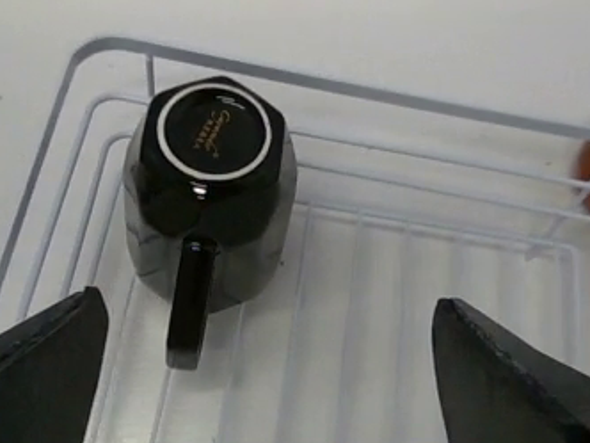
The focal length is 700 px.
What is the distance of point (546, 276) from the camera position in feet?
1.412

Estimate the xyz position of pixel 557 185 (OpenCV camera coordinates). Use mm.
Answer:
(173, -23, 458)

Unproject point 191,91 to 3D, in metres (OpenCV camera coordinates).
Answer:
(-0.044, -0.055, 0.293)

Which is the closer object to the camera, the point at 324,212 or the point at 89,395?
the point at 89,395

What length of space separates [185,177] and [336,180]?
6.99 inches

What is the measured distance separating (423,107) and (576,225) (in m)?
0.171

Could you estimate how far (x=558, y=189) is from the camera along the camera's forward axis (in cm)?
45.8

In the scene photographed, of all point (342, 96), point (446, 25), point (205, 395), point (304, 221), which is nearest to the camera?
point (205, 395)

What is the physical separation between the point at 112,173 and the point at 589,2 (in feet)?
1.238

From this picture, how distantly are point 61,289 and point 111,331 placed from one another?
1.49 inches

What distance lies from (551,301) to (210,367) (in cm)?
21.0

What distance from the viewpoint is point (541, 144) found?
18.52 inches

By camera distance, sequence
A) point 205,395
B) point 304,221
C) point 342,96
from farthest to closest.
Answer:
point 342,96 > point 304,221 > point 205,395

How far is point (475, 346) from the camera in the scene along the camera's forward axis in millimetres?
116

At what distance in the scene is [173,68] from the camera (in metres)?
0.456

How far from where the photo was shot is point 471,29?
19.81 inches

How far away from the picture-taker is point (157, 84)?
17.70 inches

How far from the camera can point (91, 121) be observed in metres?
0.435

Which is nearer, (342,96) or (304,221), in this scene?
(304,221)

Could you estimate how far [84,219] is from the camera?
0.406 m

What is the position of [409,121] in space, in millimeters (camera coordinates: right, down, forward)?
(76, -66, 464)

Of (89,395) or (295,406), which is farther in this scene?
(295,406)

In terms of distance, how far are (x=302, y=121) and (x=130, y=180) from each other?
0.585 feet
